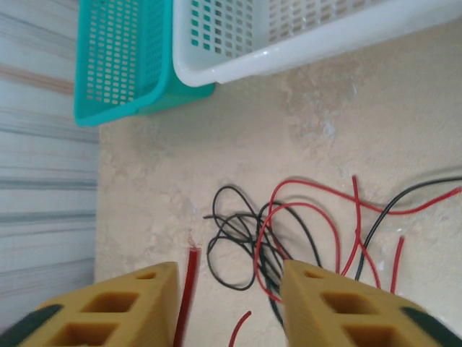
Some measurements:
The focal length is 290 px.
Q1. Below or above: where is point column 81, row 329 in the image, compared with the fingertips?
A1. below

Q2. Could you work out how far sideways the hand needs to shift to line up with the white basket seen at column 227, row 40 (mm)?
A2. left 7

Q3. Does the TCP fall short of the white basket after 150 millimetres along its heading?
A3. yep

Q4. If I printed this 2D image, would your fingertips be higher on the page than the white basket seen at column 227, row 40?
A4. nope

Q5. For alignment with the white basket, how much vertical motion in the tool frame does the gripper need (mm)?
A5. up 61

